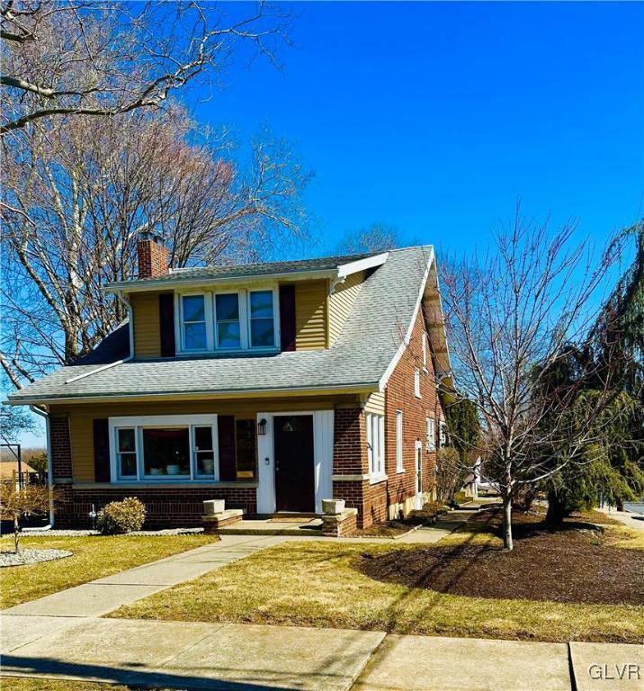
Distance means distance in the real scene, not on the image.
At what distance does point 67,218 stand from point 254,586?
20.4 m

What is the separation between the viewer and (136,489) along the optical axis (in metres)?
15.3

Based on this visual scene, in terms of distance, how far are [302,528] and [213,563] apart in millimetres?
3164

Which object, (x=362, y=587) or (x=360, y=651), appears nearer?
(x=360, y=651)

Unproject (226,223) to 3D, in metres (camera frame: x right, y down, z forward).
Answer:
(-4.17, -5.30, 29.20)

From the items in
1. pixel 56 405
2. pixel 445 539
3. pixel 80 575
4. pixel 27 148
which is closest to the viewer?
pixel 80 575

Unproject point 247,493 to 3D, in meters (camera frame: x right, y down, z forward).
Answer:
(-1.63, 3.24, 14.73)

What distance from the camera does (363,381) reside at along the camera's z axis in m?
13.1

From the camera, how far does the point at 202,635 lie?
6.47 meters

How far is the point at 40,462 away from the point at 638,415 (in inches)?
794

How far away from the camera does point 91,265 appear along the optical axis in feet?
85.1

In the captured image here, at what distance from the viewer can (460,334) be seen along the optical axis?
1109 cm

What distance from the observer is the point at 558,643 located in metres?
5.89

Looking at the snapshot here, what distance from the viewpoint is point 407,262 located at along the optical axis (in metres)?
19.5

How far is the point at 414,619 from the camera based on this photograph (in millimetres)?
6770

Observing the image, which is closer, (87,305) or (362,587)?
(362,587)

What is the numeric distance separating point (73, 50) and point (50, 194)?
45.3ft

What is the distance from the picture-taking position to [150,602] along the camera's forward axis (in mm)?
7801

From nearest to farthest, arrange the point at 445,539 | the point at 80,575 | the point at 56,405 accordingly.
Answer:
the point at 80,575, the point at 445,539, the point at 56,405

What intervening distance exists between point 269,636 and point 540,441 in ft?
18.5

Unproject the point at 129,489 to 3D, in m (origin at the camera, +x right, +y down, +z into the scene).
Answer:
(-4.39, 3.28, 15.36)

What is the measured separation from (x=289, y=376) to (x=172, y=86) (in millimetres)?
6035

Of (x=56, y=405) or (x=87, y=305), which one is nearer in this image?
(x=56, y=405)
